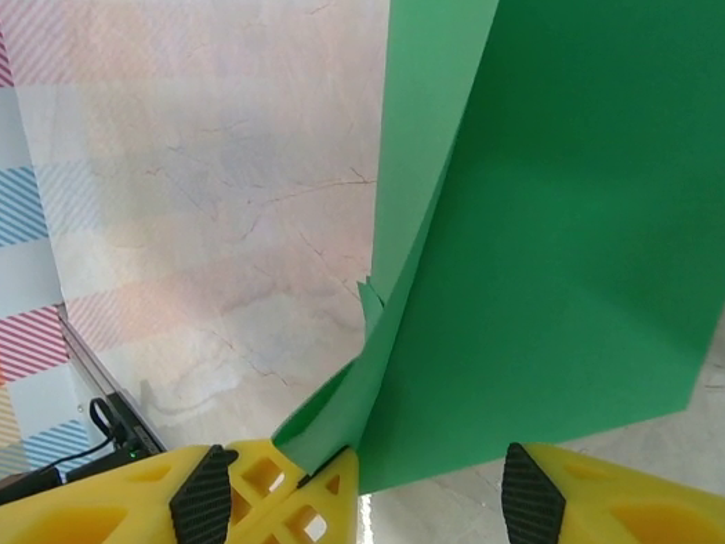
For the spot at pixel (283, 64) and the spot at pixel (268, 362), whose distance to the camera is larger? -> the spot at pixel (268, 362)
Camera distance of the spot at pixel (535, 184)? Answer in centimetres. -> 12.3 centimetres
What distance separates the spot at pixel (481, 519) from the camera? Answer in centimetres. -> 16.8 centimetres
